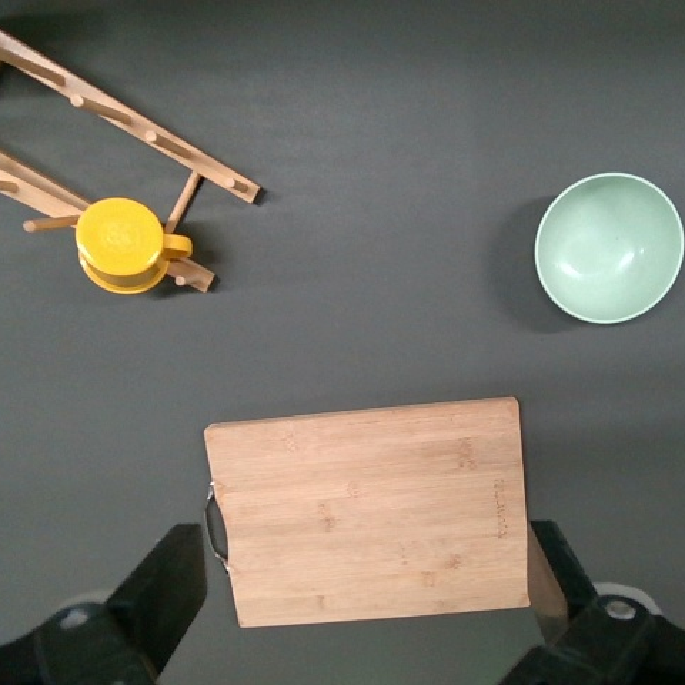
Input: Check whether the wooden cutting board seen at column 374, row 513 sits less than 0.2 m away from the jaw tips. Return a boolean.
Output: false
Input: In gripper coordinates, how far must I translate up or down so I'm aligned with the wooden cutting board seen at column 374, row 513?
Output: 0.151 m down
